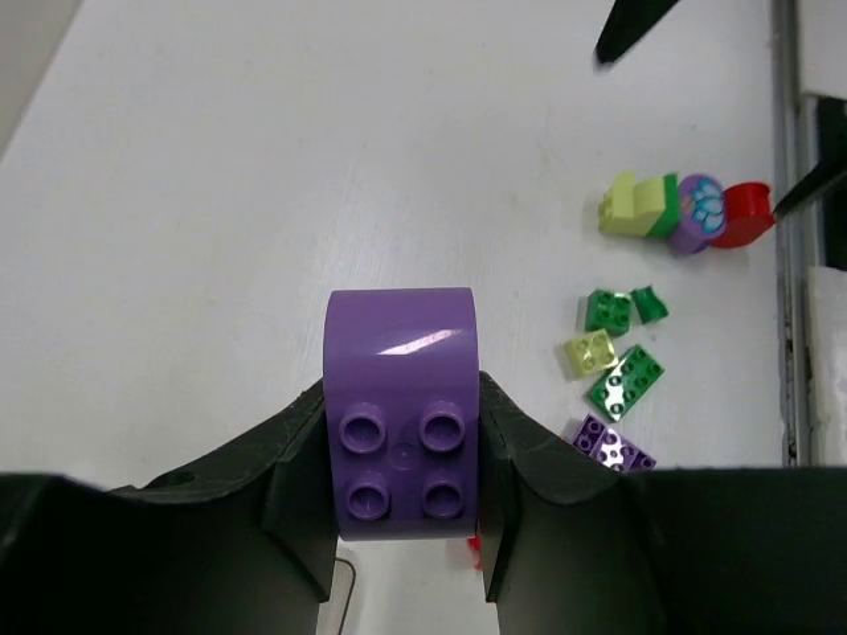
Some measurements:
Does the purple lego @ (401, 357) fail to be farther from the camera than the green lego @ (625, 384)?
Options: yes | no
yes
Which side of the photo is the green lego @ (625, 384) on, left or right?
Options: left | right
right
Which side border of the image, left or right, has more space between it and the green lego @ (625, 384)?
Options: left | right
left
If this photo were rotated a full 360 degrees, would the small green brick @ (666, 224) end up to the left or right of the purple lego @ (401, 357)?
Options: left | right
right
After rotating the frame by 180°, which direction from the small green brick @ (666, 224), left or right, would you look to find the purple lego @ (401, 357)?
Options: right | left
right
